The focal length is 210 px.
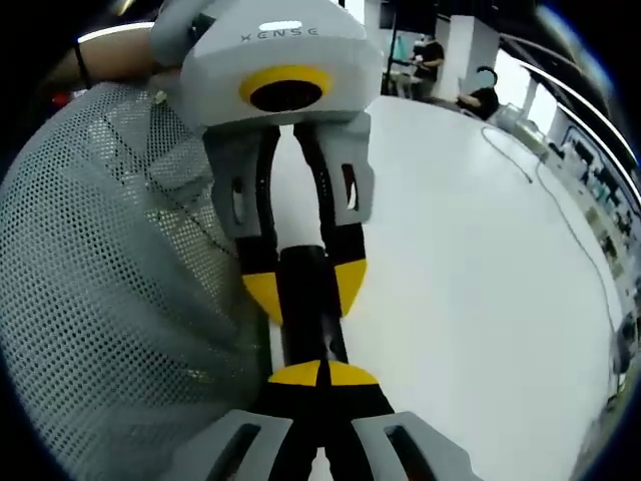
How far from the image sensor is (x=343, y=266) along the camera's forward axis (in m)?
0.147

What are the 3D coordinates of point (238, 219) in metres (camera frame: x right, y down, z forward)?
(-0.053, -0.023, 0.126)

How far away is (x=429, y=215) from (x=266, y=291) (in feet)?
0.657

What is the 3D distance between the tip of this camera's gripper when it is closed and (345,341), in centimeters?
2.9

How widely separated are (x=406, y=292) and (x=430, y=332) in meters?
0.043

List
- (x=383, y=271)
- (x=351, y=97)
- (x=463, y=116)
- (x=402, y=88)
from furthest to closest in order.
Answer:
1. (x=402, y=88)
2. (x=463, y=116)
3. (x=383, y=271)
4. (x=351, y=97)

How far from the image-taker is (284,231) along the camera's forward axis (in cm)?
19.9

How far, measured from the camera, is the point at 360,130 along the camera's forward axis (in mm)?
106

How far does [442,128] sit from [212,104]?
0.572m

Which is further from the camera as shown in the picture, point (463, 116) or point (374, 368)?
point (463, 116)

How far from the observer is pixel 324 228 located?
141mm

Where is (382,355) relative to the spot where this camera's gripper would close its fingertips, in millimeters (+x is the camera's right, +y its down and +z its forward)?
(35, 21, 20)

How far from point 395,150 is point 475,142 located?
1.073ft

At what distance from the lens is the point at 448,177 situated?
277mm

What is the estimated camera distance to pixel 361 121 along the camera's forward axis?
0.336ft

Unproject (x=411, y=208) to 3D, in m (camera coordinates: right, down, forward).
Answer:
(0.106, -0.057, 0.232)

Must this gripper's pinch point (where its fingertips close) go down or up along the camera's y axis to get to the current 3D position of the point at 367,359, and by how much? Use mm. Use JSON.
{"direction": "down", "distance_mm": 23}

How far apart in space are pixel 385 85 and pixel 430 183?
1989mm

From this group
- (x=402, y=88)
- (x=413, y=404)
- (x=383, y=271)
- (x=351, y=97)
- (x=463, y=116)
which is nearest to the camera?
(x=351, y=97)

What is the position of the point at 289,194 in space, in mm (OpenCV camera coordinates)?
(-36, -70, 229)

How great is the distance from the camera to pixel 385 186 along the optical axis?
0.823ft

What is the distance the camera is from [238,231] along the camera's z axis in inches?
5.05

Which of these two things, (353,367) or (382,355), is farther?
(382,355)

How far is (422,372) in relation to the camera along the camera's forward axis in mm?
138

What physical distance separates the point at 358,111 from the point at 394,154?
252 mm

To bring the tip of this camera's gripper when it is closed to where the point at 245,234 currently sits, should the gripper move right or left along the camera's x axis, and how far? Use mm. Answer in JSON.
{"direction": "left", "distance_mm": 61}
